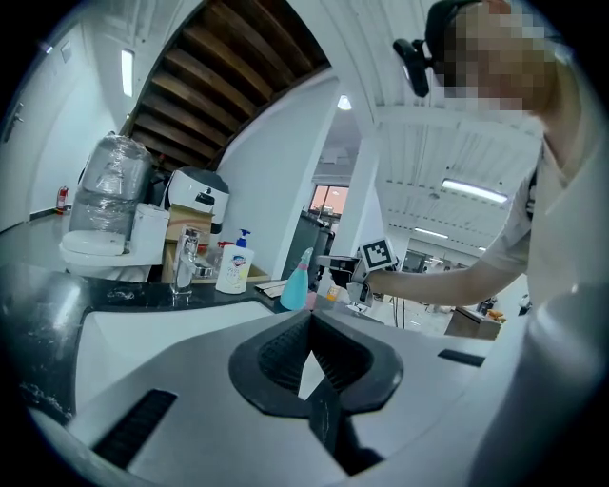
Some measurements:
<question>How far does the surface at (220, 211) lie from the point of view of this shot?</question>
<answer>approx. 1182 mm</answer>
<question>Range to the surface at (277, 288)?</question>
<answer>approx. 535 mm</answer>
<question>How much farther from the camera is the surface at (311, 152) than the surface at (327, 266)?</question>
<answer>approx. 585 mm</answer>
